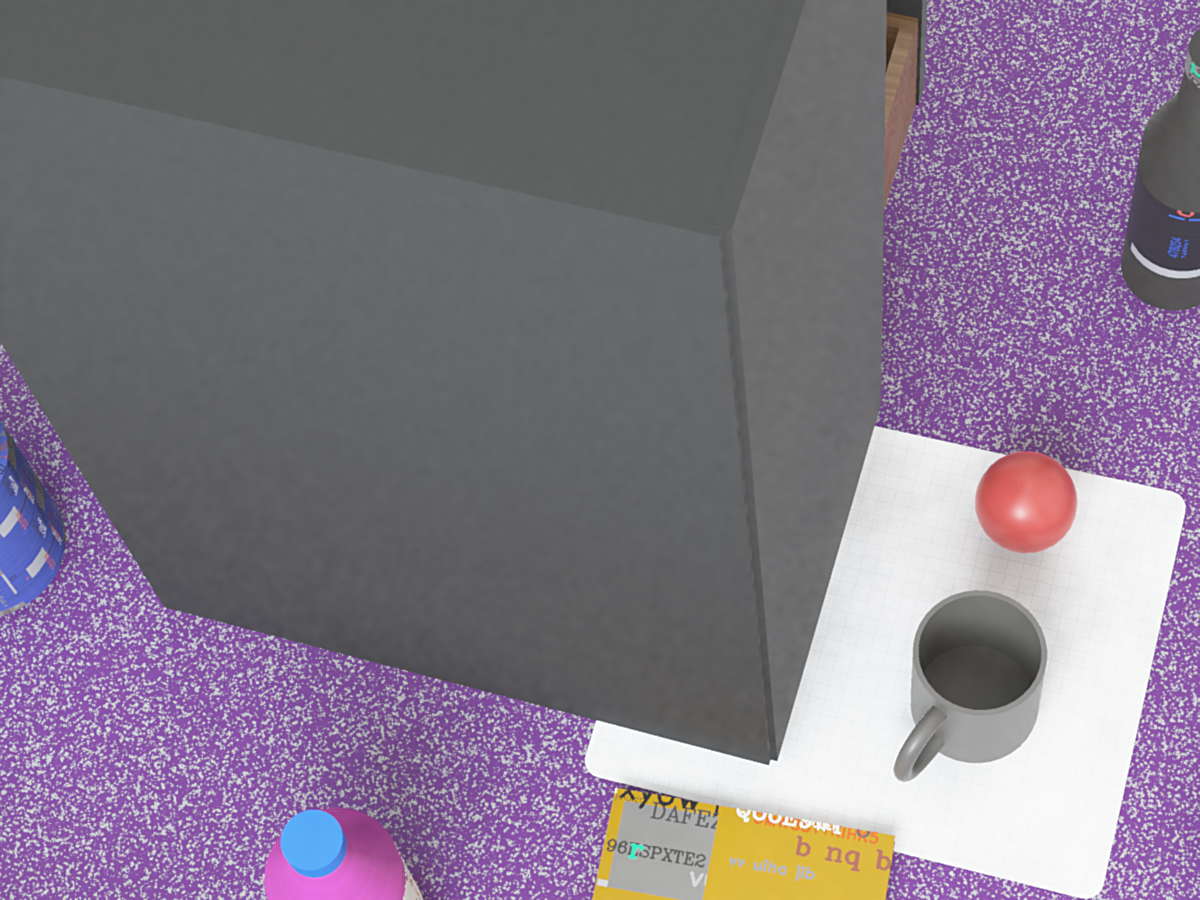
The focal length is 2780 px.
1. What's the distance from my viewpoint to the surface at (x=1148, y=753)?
1.51 m
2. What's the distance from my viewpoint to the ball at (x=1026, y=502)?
1.52 m
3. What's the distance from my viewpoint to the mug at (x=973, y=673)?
1.53 m
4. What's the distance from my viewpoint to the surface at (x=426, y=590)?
1.43 m
